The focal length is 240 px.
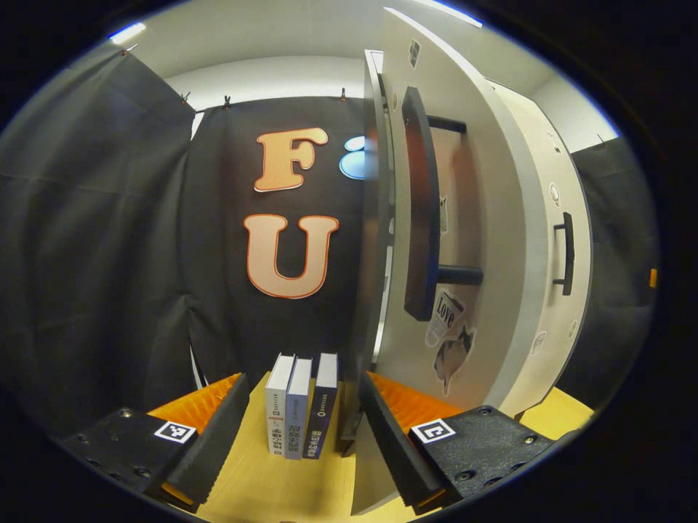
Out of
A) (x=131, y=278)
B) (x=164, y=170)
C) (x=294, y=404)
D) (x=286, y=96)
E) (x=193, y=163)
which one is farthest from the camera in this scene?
(x=286, y=96)

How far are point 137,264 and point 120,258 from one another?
2.80 inches

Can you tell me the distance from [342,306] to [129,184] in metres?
0.83

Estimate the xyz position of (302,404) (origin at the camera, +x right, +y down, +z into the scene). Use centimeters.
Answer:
(-6.5, 27.1, 31.5)

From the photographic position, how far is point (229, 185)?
0.75 metres

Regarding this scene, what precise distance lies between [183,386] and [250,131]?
1206 millimetres

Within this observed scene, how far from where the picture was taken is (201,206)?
0.71 metres

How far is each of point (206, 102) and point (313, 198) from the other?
0.94 m

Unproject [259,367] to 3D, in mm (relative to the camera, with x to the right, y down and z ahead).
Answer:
(-334, 478, 781)

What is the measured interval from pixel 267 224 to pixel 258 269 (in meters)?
0.18

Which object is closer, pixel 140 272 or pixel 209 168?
pixel 140 272

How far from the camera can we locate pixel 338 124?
2.645ft

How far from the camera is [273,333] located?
2.503 feet

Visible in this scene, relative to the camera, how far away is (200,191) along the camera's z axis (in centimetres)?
70.8

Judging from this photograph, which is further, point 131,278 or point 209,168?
point 209,168

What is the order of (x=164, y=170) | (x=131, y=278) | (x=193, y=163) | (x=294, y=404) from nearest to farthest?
(x=294, y=404) < (x=131, y=278) < (x=164, y=170) < (x=193, y=163)

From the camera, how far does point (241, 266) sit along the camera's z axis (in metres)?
0.75

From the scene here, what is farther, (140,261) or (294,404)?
(140,261)

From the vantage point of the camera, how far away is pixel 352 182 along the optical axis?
30.01 inches

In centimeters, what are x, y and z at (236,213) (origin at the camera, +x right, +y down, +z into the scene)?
(-39.9, -20.0, 75.3)

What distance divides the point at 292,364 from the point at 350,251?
442 mm

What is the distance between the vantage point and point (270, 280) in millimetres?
749

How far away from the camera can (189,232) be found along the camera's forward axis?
68.4 centimetres
